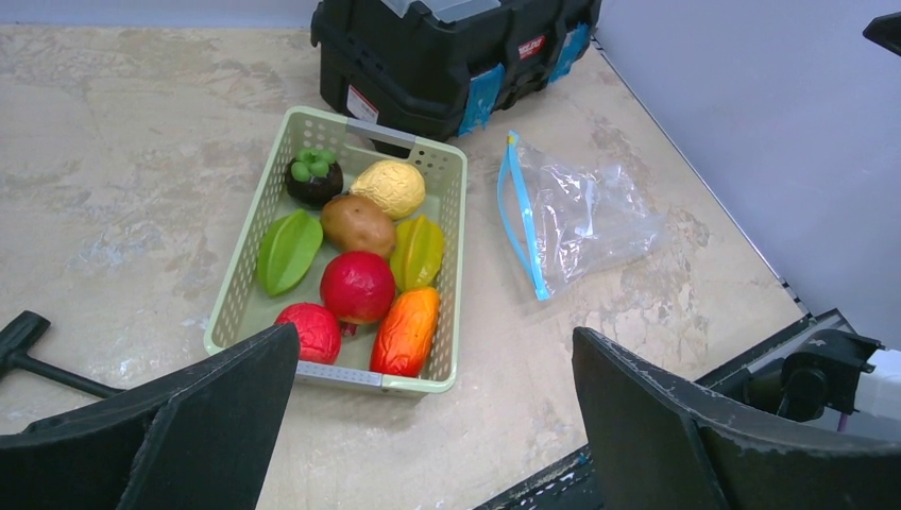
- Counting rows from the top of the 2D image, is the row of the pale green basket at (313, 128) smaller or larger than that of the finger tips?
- Smaller
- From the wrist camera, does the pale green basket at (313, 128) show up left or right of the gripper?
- Left
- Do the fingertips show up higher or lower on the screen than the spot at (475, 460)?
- Higher
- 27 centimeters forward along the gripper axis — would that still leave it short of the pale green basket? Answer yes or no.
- Yes
